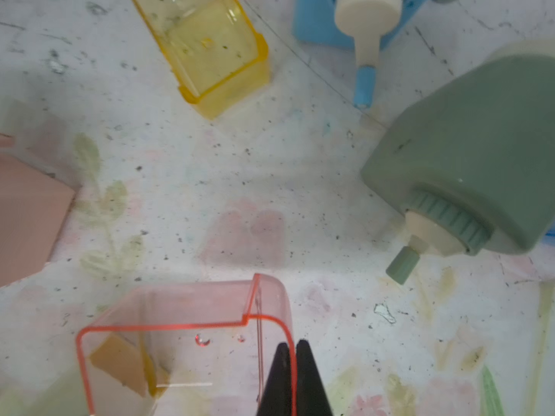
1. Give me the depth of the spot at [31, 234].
Estimated at 142 mm.
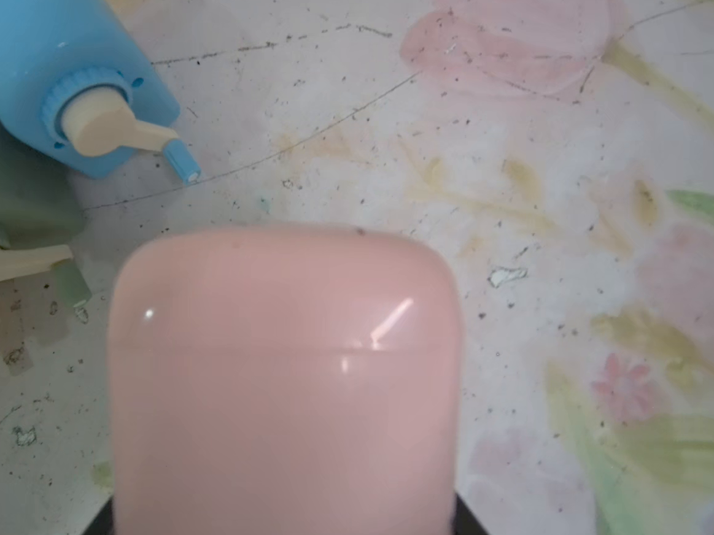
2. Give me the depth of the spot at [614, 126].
Estimated at 229 mm.
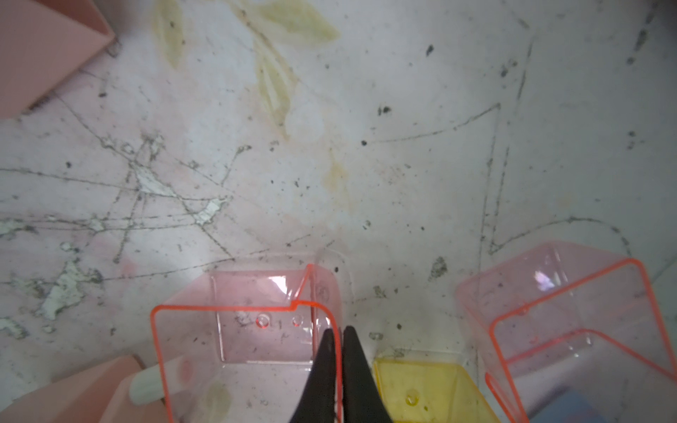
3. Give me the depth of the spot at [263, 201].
Estimated at 98 mm.
